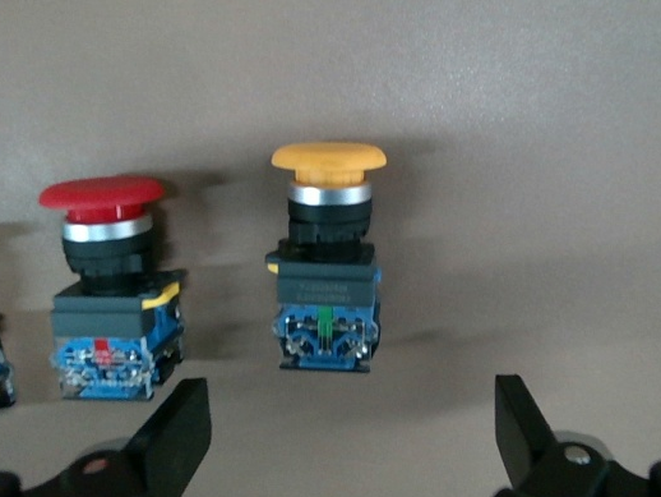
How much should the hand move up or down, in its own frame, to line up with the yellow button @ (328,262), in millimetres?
40 millimetres up

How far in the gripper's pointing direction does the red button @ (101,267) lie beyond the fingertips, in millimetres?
14 millimetres

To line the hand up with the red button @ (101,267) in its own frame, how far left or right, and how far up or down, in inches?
3.5 inches left, 1.5 inches up

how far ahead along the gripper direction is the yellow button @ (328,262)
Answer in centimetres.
1.0 centimetres

